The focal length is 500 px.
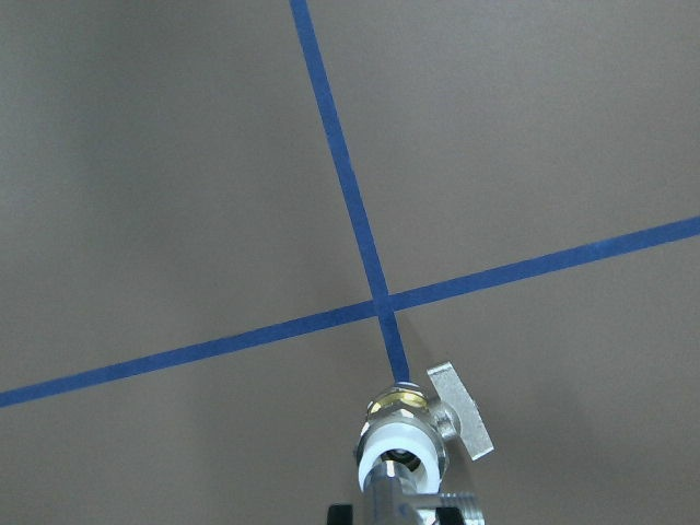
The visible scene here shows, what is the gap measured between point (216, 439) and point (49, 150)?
0.220 m

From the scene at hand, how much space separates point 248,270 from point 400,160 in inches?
4.54

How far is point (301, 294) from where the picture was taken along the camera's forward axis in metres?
0.310

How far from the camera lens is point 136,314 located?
0.328 m

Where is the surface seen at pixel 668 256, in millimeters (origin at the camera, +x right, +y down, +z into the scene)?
(175, -2, 277)

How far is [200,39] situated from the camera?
317 millimetres

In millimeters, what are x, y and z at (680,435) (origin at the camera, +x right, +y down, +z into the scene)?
(182, 97, 277)

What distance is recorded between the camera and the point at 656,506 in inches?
11.00

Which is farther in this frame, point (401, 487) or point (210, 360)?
point (210, 360)

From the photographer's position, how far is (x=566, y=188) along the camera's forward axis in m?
0.285

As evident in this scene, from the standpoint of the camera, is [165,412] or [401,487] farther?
[165,412]

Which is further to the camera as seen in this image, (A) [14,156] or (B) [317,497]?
(A) [14,156]

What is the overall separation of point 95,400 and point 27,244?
0.377ft

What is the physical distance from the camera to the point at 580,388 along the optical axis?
285 mm

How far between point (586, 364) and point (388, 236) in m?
0.133

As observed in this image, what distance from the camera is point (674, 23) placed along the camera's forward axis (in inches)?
10.80

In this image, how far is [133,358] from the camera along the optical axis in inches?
12.93
